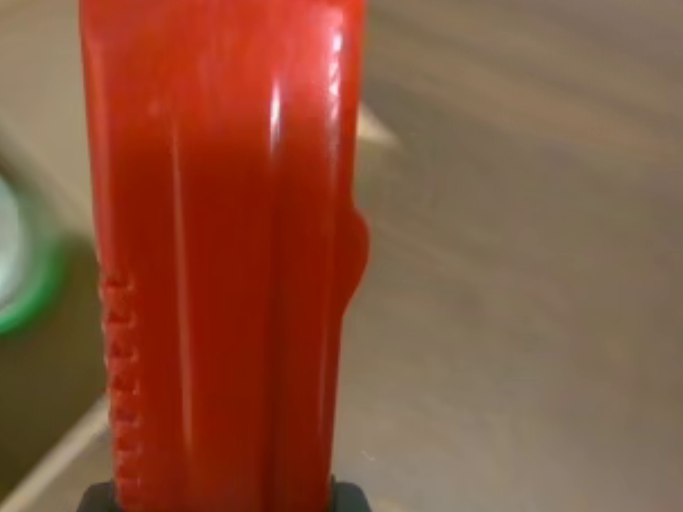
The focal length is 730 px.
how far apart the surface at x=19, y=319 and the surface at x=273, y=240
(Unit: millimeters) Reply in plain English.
Roughly 383 mm in a straight line.

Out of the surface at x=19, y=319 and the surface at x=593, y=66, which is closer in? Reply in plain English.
the surface at x=19, y=319

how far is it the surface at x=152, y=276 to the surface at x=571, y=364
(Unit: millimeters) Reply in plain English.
426 mm

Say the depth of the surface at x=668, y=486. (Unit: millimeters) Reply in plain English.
Around 458 mm.

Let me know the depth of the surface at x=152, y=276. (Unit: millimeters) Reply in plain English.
Roughly 66 mm.

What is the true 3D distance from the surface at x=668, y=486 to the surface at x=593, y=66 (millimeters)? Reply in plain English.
Just about 257 mm.

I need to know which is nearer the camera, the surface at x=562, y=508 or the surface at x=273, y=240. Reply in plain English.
The surface at x=273, y=240 is nearer the lens.

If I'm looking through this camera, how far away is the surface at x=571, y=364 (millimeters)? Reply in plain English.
Its depth is about 459 mm.

